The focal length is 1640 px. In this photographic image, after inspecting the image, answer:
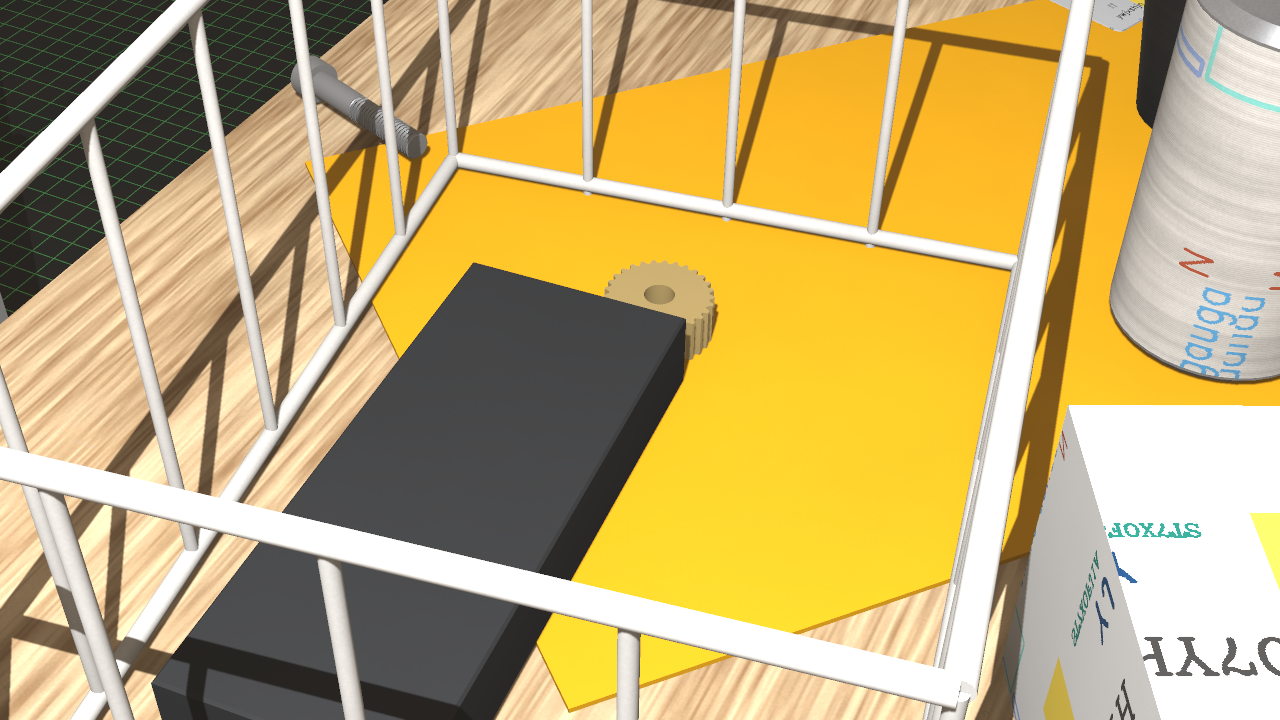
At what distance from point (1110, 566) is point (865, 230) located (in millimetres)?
237

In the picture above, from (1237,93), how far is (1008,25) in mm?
233

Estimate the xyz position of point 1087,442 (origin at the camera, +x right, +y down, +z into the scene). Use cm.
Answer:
(9.8, 1.8, 35.9)

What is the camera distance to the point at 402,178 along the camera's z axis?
1.922ft

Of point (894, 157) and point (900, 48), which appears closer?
point (900, 48)

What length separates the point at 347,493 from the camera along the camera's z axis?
434 mm

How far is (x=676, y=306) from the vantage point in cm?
51.2

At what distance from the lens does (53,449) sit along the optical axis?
19.06 inches

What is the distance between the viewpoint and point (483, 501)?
433 mm

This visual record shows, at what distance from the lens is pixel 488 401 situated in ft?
1.514

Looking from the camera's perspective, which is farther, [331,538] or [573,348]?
[573,348]

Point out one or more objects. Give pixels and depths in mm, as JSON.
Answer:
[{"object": "bolt", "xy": [358, 107], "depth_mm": 599}]

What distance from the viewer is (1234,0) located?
0.445 metres

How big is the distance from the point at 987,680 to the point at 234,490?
0.213 meters

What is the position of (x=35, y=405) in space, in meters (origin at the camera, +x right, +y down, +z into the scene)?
(-0.184, 0.014, 0.498)

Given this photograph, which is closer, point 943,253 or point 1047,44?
point 943,253

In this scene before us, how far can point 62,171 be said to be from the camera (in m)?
1.906

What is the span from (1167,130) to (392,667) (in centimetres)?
27.0
